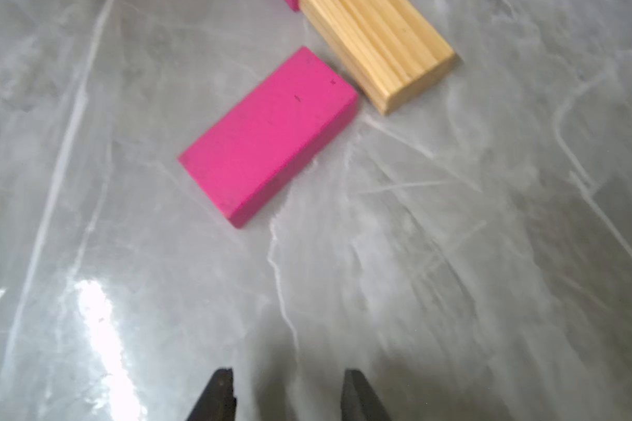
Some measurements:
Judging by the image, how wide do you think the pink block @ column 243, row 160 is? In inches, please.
I'd put it at 1.2 in.

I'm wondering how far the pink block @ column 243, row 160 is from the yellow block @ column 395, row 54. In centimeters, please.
About 6.4 cm apart.

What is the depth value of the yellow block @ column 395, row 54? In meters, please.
The depth is 0.124 m.

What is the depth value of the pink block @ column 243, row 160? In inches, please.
4.6 in, roughly.

